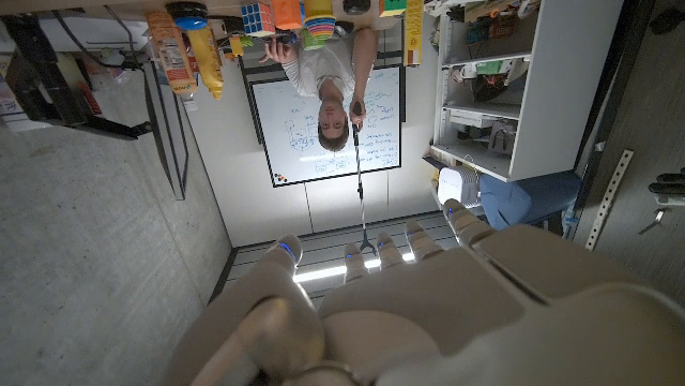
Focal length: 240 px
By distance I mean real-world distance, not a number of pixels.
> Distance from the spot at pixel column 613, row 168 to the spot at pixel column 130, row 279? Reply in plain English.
The straight-line distance between the spot at pixel column 130, row 279 and the spot at pixel column 613, row 168 is 8.7 ft.
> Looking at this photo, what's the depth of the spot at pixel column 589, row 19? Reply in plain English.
Along the camera's viewing axis, the spot at pixel column 589, row 19 is 3.8 ft out.
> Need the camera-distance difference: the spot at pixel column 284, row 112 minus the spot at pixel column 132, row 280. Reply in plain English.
The range offset of the spot at pixel column 284, row 112 beyond the spot at pixel column 132, row 280 is 2.1 ft.
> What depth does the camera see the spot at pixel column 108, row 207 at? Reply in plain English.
Relative to the camera, the spot at pixel column 108, row 207 sits at a depth of 3.8 ft.
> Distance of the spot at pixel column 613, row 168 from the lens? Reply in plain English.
The z-distance from the camera to the spot at pixel column 613, row 168 is 4.3 ft.
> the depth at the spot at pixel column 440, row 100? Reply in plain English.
The spot at pixel column 440, row 100 sits 6.8 ft from the camera.
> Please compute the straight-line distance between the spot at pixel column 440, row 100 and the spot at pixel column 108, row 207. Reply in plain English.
As the crow flies, the spot at pixel column 440, row 100 to the spot at pixel column 108, row 207 is 7.7 ft.
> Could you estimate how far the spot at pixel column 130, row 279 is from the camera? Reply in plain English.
Looking through the camera, the spot at pixel column 130, row 279 is about 4.0 ft away.
